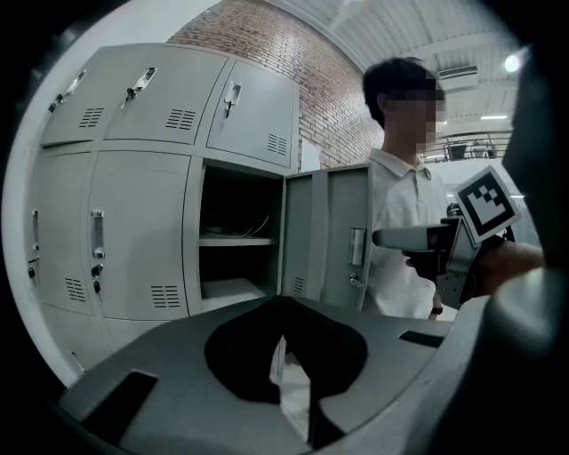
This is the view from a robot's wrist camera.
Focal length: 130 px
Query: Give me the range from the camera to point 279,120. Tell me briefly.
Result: The depth of point 279,120 is 0.381 m.
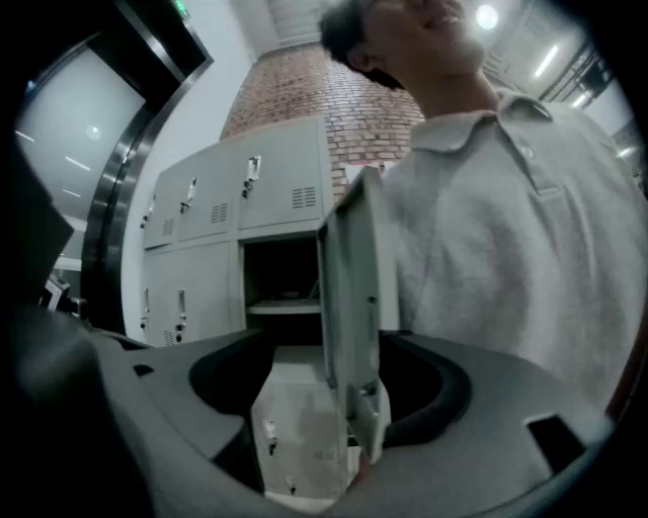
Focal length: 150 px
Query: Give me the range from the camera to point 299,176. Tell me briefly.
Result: The depth of point 299,176 is 0.411 m.
